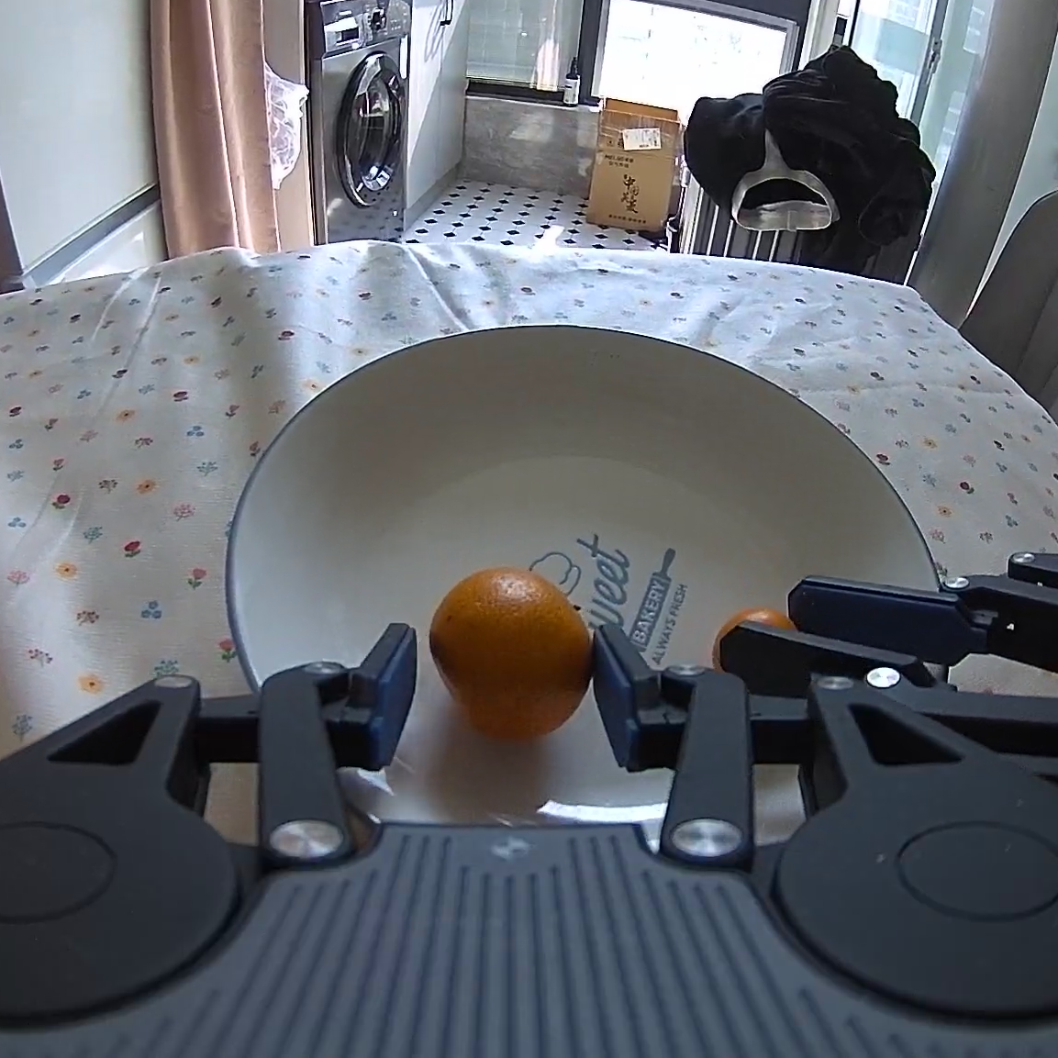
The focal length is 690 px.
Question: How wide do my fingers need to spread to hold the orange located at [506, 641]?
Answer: 33 millimeters

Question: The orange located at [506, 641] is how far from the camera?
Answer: 137 millimeters

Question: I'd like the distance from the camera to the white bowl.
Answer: 244 millimeters

